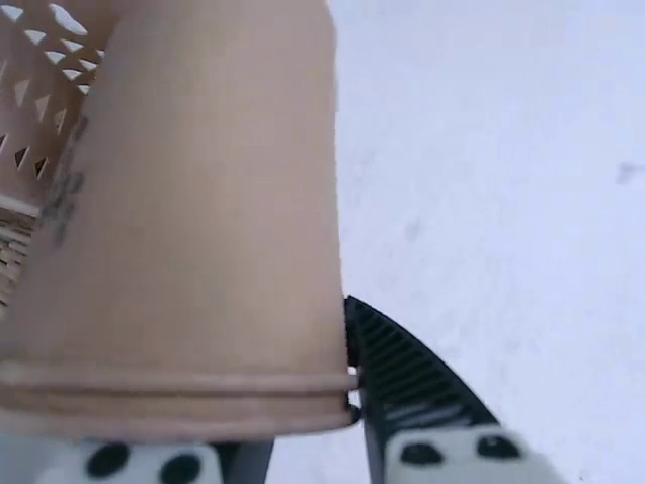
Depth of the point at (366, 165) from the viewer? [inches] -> 12.0 inches
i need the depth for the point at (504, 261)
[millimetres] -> 299 millimetres
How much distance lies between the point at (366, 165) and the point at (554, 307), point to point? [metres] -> 0.154 metres
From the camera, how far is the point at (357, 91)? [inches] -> 12.4 inches
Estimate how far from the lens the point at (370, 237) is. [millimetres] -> 297 millimetres
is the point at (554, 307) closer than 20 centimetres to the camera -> no
